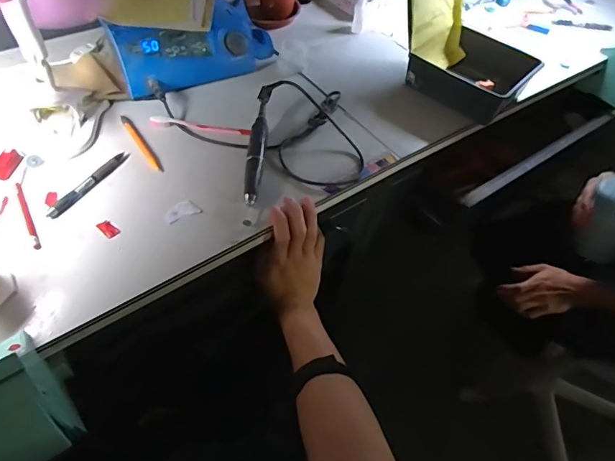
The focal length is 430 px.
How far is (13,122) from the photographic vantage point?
1.886 feet

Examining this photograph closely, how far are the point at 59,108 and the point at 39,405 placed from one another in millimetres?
403

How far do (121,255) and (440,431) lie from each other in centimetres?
102.3

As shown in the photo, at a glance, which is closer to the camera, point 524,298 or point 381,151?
point 381,151

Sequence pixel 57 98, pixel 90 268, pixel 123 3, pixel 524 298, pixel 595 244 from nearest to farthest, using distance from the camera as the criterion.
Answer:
pixel 90 268
pixel 57 98
pixel 123 3
pixel 595 244
pixel 524 298

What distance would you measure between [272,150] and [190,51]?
0.691ft

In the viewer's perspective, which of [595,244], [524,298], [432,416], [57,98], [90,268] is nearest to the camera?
[90,268]

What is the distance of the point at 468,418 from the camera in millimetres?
1177

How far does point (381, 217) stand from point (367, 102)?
0.699ft

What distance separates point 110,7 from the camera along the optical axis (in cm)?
61.4

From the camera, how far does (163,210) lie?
21.02 inches

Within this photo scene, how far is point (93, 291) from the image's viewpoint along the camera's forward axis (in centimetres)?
48.0

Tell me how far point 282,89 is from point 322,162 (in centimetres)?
14.0

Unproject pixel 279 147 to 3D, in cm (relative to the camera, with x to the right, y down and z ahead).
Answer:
(-4.1, -11.9, 61.6)

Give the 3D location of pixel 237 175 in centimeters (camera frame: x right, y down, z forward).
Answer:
(-9.4, -7.3, 57.0)

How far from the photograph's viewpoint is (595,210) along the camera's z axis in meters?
0.701

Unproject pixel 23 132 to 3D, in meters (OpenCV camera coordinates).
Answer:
(-0.382, -0.132, 0.566)

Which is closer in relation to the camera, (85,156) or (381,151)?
(85,156)

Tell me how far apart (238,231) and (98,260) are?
167mm

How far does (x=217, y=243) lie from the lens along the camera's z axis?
51.5cm

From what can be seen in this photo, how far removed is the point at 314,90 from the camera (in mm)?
688

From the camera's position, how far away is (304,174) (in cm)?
61.0
